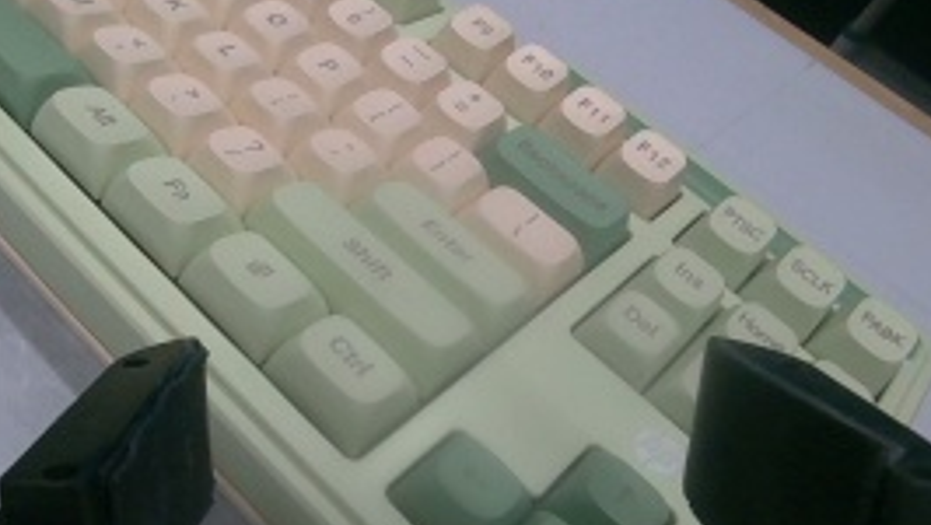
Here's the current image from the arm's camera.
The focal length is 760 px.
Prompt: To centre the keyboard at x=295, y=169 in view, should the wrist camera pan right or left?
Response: left

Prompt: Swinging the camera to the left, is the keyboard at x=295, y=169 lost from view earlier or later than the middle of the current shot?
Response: later

